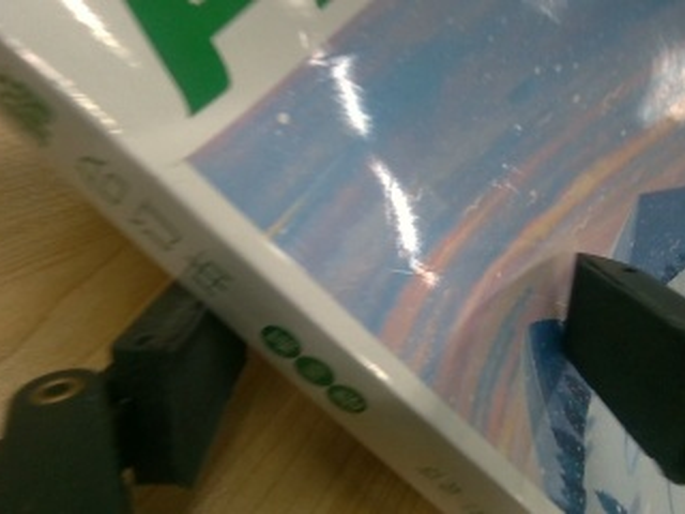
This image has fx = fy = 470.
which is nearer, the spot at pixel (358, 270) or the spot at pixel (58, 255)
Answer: The spot at pixel (358, 270) is closer to the camera.
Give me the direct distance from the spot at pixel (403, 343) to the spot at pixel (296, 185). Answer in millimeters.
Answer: About 34 millimeters apart.
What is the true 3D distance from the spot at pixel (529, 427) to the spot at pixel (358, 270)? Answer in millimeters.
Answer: My estimate is 44 millimeters.
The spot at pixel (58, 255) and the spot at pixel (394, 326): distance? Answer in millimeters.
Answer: ~86 millimeters
